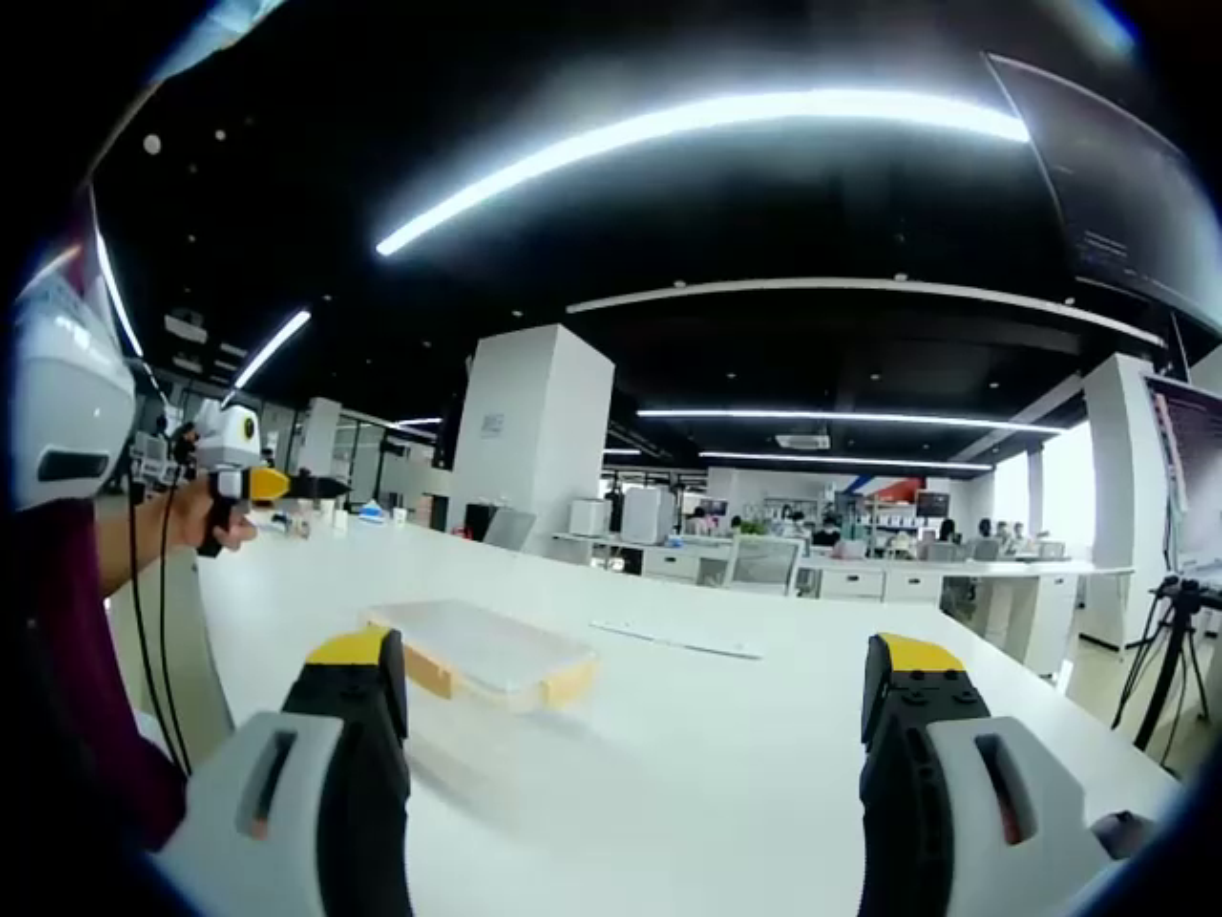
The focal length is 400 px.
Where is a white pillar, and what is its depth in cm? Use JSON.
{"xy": [531, 430], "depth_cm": 339.4}
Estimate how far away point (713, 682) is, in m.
0.446
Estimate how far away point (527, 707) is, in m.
0.221
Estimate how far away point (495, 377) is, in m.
3.709
